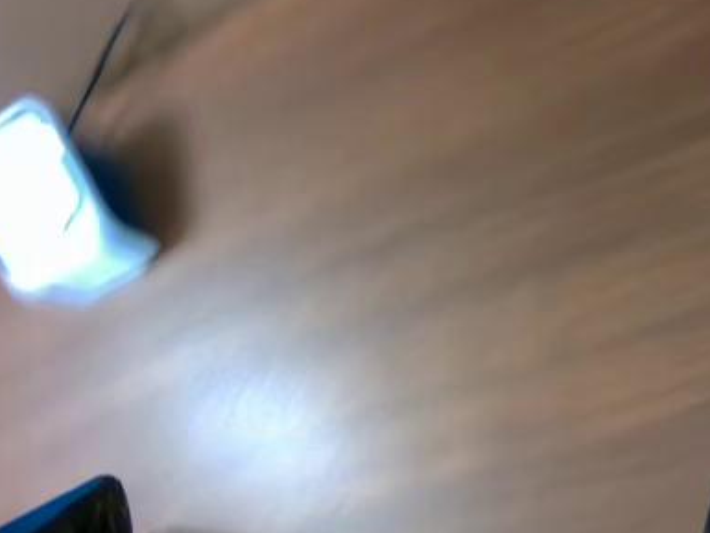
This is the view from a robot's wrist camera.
In terms of distance to the camera, which is greater: the scanner at (43,198) or the spot at pixel (454,415)? Answer in a sentence. The scanner at (43,198) is deeper.
Measure how far the scanner at (43,198) and the spot at pixel (390,356) are from each other. (in centimetres) Tell me briefly. Straight line: 27.5 cm.
Straight-line distance, the spot at pixel (251,165) to the spot at pixel (454,415)? (in centimetres) Tell me briefly. ~24.0 cm
Give me the depth of the spot at pixel (485,198). (in centimetres) Tell me briefly. 37.8 cm.
Let me know the depth of the spot at pixel (535,404). (in centimetres) Tell me briefly. Somewhere near 34.8 cm.
At what distance from the camera does the spot at pixel (155,122) appear? (in centimetres) Answer in a sentence. It's roughly 51.5 cm from the lens.
